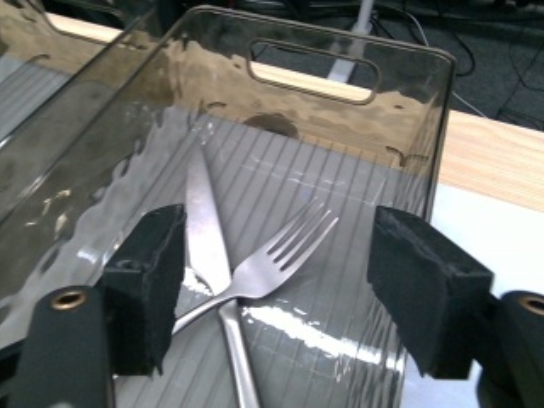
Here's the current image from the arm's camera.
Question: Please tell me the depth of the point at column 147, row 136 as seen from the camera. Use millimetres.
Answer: about 218 mm

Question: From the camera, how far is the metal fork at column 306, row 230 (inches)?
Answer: about 8.8 in

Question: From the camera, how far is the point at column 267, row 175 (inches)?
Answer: about 9.7 in

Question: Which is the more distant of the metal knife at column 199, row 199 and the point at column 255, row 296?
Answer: the metal knife at column 199, row 199

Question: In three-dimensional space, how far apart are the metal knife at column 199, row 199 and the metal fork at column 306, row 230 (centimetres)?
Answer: about 6.8 cm

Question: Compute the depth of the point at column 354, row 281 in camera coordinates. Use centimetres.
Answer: about 20.8 cm

